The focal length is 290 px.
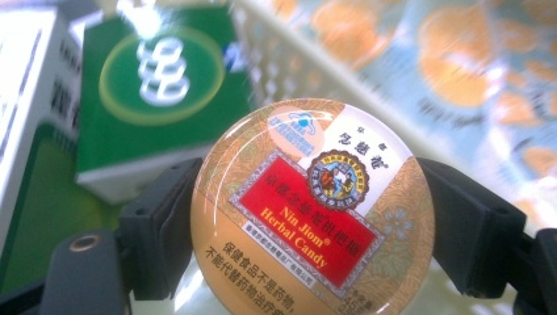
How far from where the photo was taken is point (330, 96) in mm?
141

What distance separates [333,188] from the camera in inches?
2.80

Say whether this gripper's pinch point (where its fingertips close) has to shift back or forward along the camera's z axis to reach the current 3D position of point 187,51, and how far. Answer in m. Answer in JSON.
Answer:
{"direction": "forward", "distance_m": 0.022}

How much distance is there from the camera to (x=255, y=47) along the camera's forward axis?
0.552 feet

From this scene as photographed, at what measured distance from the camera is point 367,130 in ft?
0.245

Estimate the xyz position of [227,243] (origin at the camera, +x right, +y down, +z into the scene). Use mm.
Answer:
(-12, 22, 71)

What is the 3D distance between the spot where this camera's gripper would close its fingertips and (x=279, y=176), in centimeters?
4.2

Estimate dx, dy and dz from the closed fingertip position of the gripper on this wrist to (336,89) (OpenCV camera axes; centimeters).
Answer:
(1.8, -3.8, 2.2)

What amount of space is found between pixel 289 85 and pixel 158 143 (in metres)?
0.082

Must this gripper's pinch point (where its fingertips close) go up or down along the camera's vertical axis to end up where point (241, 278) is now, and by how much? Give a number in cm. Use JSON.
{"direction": "down", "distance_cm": 2.3}

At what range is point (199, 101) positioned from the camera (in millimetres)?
122

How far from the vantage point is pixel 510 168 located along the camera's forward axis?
201 millimetres

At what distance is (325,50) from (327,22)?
0.034 meters

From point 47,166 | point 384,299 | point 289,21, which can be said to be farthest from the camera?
point 289,21

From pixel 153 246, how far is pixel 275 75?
129 millimetres

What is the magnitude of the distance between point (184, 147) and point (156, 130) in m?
0.014

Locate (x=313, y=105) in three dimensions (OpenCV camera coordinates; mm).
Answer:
(10, -14, 76)

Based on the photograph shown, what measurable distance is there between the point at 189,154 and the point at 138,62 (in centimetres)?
5.4

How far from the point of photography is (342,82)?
5.08 inches

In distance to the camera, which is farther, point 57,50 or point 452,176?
point 57,50

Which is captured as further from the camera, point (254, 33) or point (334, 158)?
point (254, 33)

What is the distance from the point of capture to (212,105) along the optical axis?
0.401 feet

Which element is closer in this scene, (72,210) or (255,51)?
(72,210)

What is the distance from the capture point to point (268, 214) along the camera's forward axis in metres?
0.071

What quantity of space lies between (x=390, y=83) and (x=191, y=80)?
0.168 meters

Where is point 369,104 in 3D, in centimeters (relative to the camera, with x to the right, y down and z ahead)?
(4.0, -2.3, 12.4)

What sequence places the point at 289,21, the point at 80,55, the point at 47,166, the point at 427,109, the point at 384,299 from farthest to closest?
the point at 289,21 > the point at 427,109 > the point at 80,55 > the point at 47,166 > the point at 384,299
